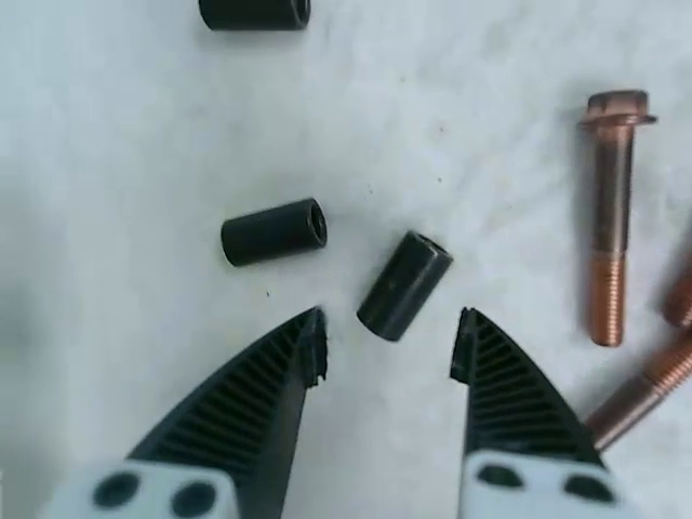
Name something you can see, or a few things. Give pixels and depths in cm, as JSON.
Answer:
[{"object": "black sleeve", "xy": [402, 287], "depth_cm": 16.7}]

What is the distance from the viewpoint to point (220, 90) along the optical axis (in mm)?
195

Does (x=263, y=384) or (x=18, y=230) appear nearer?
(x=263, y=384)

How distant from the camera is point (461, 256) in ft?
0.574

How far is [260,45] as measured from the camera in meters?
0.189

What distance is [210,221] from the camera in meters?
0.198

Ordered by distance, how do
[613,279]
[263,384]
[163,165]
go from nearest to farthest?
1. [263,384]
2. [613,279]
3. [163,165]

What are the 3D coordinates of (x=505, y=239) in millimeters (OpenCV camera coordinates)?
(52, -7, 171)

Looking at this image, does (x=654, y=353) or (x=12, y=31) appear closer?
(x=654, y=353)

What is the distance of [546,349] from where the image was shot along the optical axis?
17.1 centimetres

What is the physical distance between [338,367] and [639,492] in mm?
112

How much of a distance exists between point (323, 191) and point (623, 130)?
0.102 metres

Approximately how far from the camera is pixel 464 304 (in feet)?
0.579

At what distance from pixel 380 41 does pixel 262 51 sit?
4.6 cm

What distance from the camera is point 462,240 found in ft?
0.572

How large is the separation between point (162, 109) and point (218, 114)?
2.5cm

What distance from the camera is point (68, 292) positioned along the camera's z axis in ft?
0.709

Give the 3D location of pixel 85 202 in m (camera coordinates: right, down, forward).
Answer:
(-0.116, -0.025, 0.211)
